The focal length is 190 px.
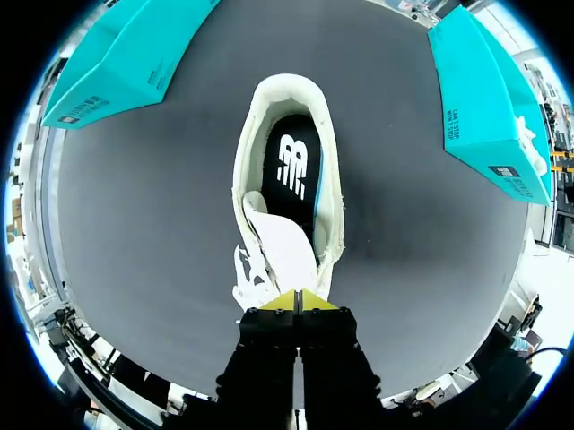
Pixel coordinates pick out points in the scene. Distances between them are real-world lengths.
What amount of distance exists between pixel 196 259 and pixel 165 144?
16.2cm

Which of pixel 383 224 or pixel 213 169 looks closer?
pixel 213 169

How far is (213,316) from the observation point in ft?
0.78

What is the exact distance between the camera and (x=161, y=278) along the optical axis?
0.733 ft

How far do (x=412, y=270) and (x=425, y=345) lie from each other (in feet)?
0.80

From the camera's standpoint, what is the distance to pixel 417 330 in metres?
0.27

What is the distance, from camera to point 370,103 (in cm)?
19.7

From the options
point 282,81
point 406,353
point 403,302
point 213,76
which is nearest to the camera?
point 282,81

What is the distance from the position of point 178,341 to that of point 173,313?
8.0 centimetres

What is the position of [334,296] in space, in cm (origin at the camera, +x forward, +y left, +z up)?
(24.0, -4.8, -10.3)

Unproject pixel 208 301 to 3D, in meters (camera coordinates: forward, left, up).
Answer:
(0.233, 0.132, -0.117)

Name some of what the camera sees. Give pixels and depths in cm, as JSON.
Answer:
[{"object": "tongue", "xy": [282, 246], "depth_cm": 12.3}]

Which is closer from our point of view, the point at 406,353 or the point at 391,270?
the point at 391,270

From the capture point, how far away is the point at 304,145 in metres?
0.16

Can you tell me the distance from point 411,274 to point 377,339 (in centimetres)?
13.2

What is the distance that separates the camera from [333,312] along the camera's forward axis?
7.7cm

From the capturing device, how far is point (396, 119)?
0.20 m

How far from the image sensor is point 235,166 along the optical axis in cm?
13.1
